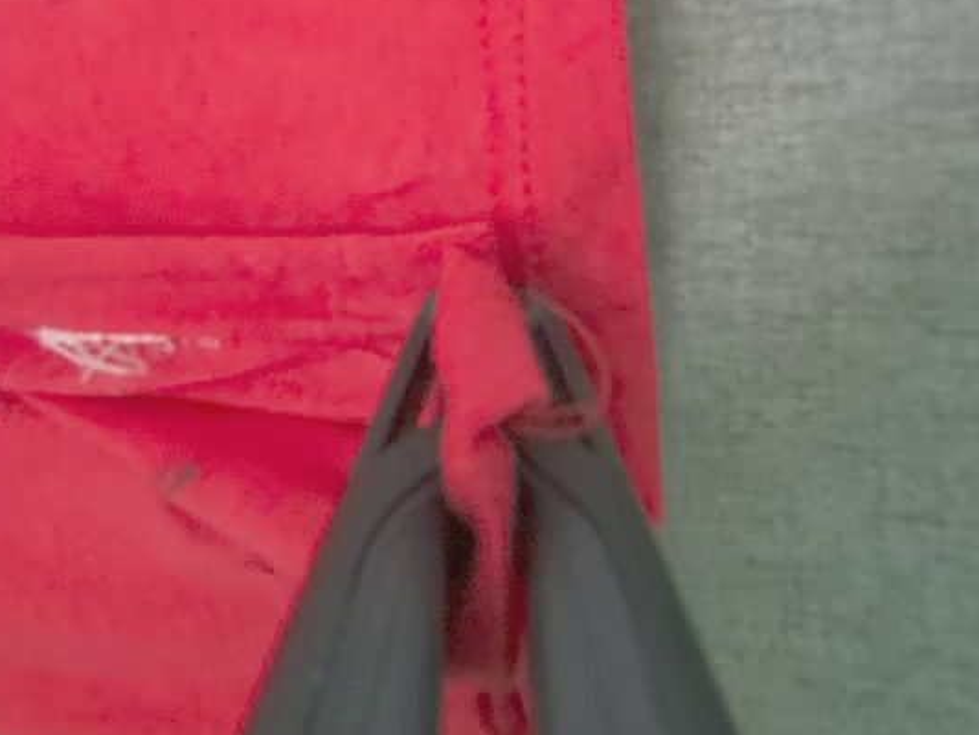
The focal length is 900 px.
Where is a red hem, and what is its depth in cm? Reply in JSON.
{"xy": [573, 65], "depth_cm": 11.1}
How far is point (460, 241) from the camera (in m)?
0.115
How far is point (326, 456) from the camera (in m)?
0.126
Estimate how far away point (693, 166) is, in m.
0.110
